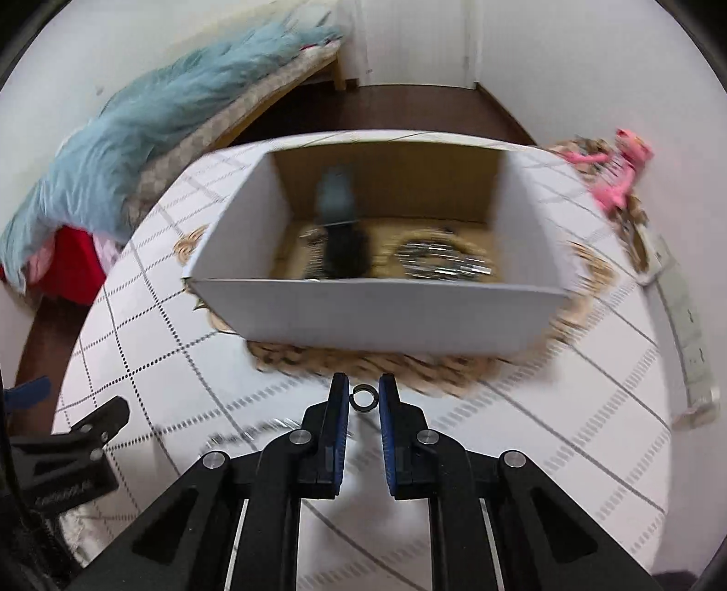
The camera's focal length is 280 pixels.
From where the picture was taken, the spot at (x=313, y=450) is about 7 centimetres away.
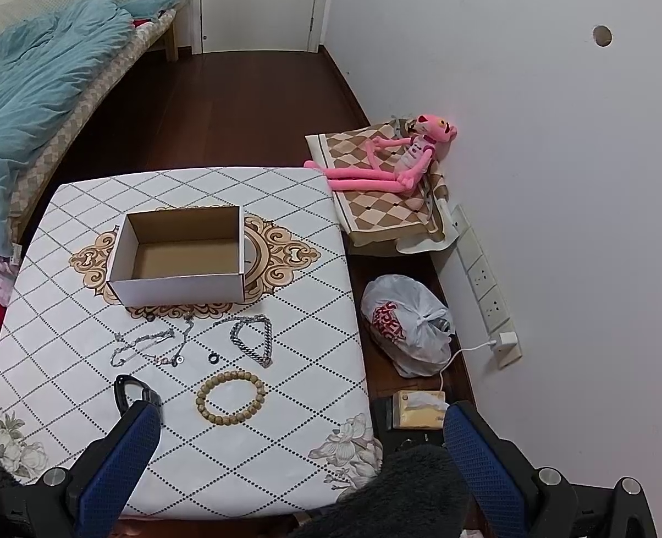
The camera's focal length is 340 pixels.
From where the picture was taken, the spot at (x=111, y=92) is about 161 centimetres away.
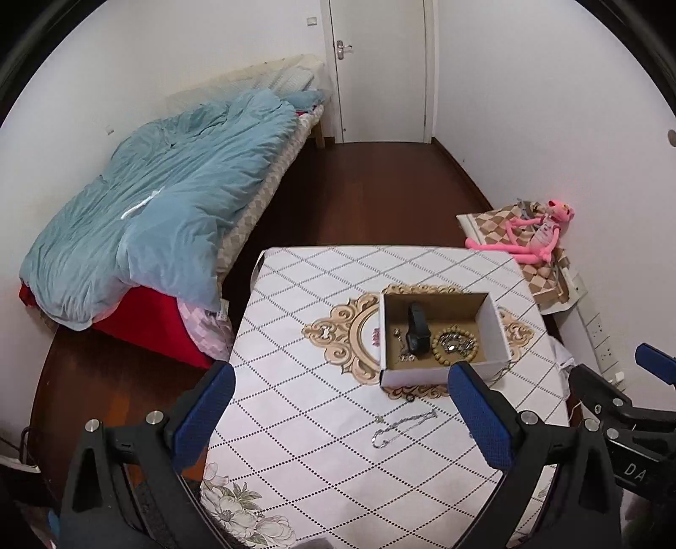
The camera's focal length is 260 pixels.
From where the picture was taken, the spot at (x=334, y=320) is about 44 centimetres away.
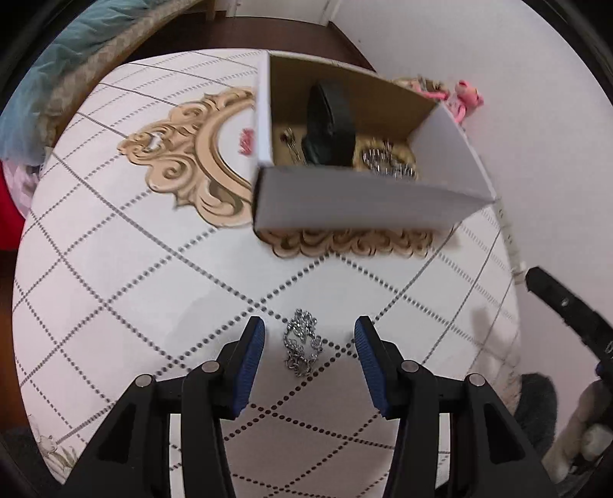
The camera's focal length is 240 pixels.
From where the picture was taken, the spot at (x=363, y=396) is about 14 centimetres away.
